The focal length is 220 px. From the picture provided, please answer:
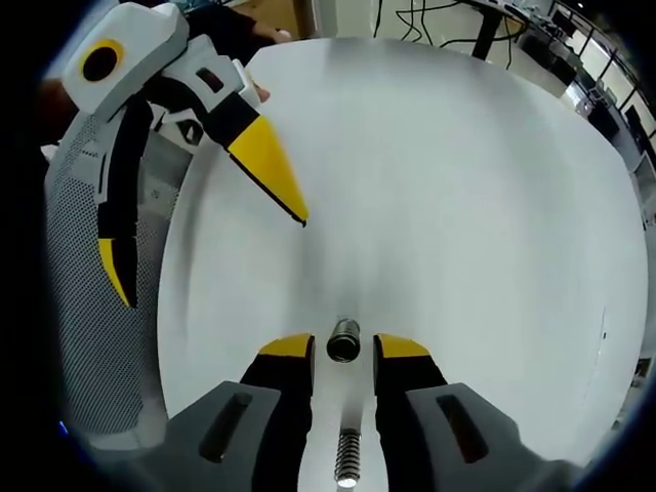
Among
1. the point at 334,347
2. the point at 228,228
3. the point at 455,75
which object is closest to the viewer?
the point at 334,347

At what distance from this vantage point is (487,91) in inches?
7.75

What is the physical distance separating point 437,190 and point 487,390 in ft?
0.585

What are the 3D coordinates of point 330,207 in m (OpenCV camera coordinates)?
(-0.004, -0.025, 0.165)

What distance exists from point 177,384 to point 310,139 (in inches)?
10.79

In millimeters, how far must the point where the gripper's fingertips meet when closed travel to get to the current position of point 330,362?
26

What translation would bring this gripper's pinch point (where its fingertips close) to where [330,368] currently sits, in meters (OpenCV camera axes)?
(-0.008, 0.028, 0.008)

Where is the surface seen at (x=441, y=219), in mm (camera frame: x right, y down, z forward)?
(82, -16, 155)

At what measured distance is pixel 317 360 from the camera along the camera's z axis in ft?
0.447

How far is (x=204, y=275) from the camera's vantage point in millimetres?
159

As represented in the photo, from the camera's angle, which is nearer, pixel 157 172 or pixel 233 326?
pixel 233 326

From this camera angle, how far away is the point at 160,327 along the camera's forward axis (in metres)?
0.149

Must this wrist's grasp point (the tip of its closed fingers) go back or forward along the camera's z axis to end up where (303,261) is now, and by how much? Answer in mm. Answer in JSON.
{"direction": "forward", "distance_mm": 30}

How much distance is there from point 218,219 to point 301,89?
176 millimetres

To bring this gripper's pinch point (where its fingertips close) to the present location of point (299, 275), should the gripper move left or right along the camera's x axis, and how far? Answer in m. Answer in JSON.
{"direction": "left", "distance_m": 0.030}

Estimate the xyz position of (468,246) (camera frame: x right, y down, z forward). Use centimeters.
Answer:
(10.4, 0.5, 14.8)

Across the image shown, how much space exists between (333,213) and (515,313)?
177 millimetres

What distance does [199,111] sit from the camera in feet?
0.243

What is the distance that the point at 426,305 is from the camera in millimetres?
140

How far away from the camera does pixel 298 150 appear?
18.3cm

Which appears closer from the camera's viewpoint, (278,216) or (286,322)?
(286,322)

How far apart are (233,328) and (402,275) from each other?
135 millimetres

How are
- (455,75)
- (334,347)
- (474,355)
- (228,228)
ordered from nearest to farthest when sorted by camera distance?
1. (334,347)
2. (474,355)
3. (228,228)
4. (455,75)

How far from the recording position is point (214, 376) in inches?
5.32

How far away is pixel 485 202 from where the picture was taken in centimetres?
15.6

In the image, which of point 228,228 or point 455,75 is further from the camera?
point 455,75

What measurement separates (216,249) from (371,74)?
264 millimetres
